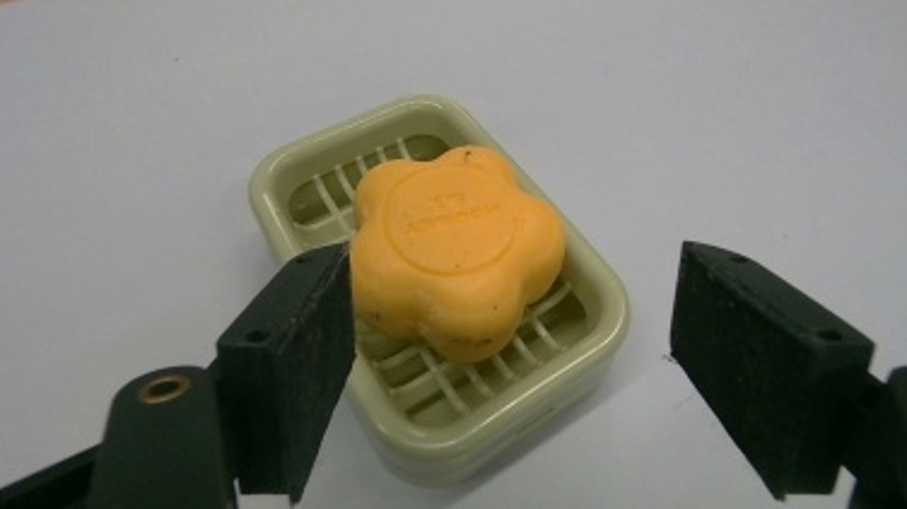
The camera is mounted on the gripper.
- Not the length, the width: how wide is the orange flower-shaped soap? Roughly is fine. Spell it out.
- Six centimetres
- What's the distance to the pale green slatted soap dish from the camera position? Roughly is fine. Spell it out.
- Fourteen centimetres
